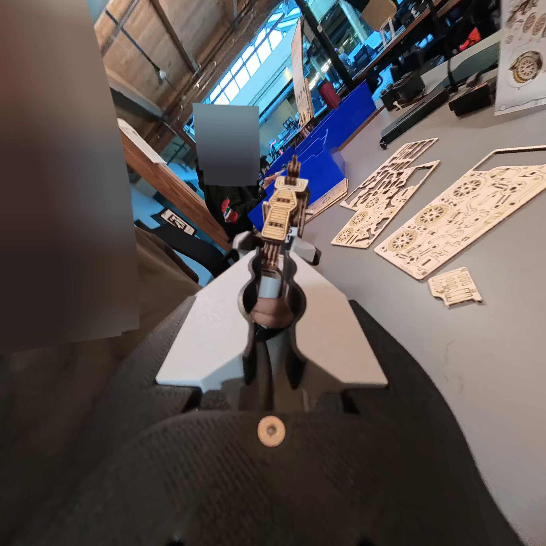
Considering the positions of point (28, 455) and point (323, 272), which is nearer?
point (28, 455)

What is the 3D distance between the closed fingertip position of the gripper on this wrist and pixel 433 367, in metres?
0.137

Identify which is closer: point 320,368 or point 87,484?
point 87,484

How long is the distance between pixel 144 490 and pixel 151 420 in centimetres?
1.5

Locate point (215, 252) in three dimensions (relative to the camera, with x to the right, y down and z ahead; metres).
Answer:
(-0.338, -0.119, 1.346)

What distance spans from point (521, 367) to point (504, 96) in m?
0.322

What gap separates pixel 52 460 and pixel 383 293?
29.1 cm

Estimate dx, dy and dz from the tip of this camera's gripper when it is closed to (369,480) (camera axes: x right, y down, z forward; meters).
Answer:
(0.018, 0.053, -0.110)

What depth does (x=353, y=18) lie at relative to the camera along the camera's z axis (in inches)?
186.24

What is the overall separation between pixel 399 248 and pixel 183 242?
3.889 ft

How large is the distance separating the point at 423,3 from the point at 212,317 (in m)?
2.867

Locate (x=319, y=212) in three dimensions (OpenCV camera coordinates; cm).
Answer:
(11.1, -14.4, 54.4)

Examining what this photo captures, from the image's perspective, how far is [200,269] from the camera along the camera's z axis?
116.09 inches

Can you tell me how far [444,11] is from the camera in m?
1.487

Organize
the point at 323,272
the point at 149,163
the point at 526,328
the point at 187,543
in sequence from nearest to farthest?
the point at 187,543
the point at 526,328
the point at 323,272
the point at 149,163

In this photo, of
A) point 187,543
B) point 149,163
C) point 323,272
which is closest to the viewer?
point 187,543

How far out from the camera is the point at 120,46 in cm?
333.3

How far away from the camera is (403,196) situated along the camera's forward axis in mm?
328

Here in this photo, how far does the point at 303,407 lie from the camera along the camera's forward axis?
21.4cm

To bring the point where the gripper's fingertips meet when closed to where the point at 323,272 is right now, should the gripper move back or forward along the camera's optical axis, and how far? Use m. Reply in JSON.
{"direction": "forward", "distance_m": 0.200}

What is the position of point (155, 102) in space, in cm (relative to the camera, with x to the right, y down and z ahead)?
(-254.7, -367.7, 494.9)

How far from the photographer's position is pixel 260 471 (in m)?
0.044

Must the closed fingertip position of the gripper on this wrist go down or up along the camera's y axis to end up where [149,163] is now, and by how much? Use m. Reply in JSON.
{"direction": "up", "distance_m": 0.852}

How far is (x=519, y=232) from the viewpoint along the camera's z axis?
178 millimetres

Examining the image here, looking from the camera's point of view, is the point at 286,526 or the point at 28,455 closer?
the point at 286,526

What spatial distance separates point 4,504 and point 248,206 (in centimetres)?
119.2

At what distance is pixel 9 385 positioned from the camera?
0.518 feet
